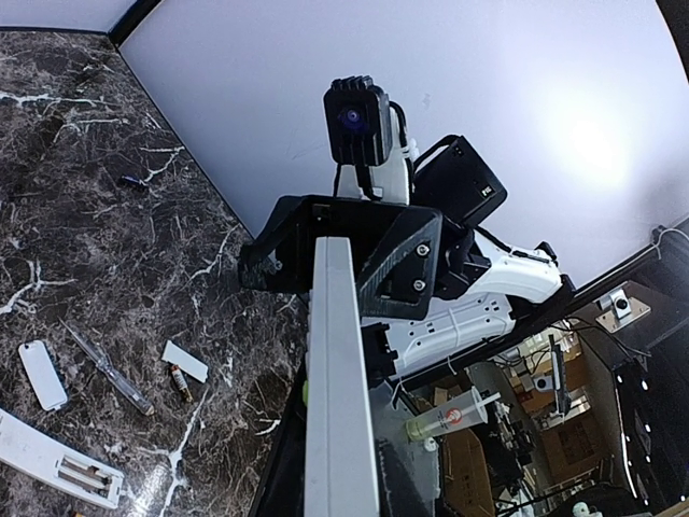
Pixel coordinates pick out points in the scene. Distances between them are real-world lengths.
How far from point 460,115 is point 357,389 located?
2.019 ft

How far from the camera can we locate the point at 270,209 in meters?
0.711

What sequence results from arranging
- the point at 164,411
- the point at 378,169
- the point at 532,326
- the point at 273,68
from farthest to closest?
1. the point at 273,68
2. the point at 532,326
3. the point at 164,411
4. the point at 378,169

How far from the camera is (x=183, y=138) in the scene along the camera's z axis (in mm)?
671

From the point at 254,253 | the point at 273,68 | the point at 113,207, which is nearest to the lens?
the point at 254,253

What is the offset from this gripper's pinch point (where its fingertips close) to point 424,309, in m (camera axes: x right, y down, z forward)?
(0.052, -0.024, 0.126)

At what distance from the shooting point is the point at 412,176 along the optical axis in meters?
0.246

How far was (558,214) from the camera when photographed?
630 mm

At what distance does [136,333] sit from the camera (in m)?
0.354

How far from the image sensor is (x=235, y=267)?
0.573 meters

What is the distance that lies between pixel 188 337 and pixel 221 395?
81 mm

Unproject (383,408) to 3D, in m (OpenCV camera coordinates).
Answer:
(0.104, 0.318, 0.744)

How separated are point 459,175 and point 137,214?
1.283 ft

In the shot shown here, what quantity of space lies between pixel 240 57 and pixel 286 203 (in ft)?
1.679

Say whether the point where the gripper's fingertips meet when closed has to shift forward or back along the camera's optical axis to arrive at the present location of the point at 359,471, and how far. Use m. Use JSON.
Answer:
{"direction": "back", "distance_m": 0.025}

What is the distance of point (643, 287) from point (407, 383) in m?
0.613

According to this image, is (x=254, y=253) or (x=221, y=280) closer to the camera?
(x=254, y=253)

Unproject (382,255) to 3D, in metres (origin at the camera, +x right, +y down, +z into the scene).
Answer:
(0.023, -0.002, 0.181)

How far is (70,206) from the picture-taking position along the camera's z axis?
1.124 ft

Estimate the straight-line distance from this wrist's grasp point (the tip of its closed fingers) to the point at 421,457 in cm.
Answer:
81.8

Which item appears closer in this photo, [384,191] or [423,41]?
[384,191]

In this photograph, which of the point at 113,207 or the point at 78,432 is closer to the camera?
the point at 78,432

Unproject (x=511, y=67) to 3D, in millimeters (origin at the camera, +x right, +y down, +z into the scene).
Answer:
(310, -337, 537)

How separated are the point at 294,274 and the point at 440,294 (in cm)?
16.4

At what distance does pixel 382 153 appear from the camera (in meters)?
0.213

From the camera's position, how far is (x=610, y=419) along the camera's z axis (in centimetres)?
408.8

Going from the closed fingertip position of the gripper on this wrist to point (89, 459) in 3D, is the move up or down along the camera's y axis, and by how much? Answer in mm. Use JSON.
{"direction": "down", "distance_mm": 107}
